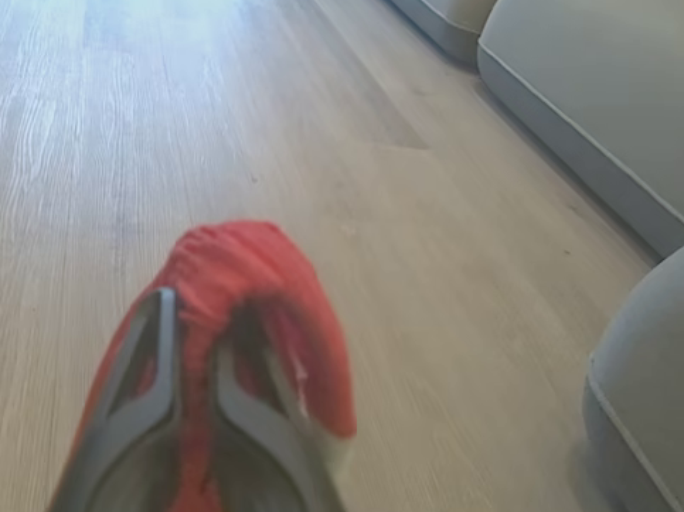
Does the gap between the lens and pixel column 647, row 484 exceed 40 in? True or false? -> False.
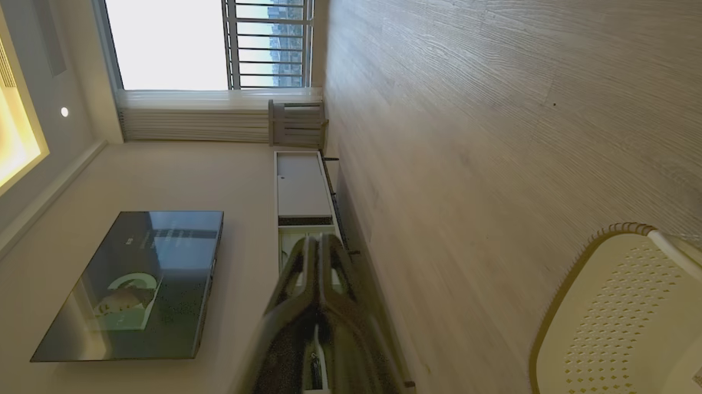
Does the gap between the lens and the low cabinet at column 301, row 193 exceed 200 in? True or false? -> False.
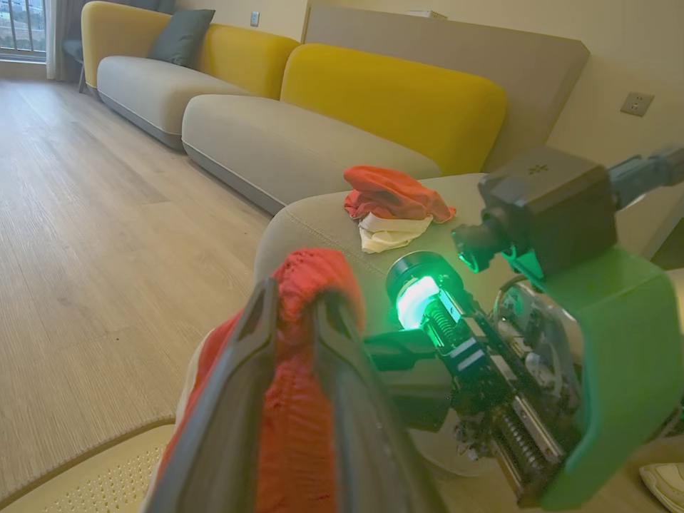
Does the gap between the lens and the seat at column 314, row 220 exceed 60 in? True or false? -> False.
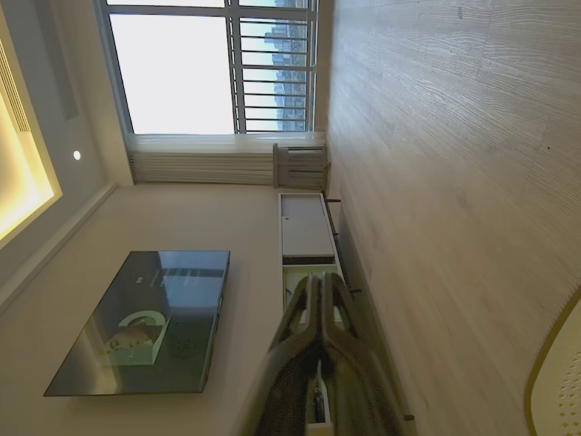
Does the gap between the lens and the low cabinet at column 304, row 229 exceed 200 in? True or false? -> False.
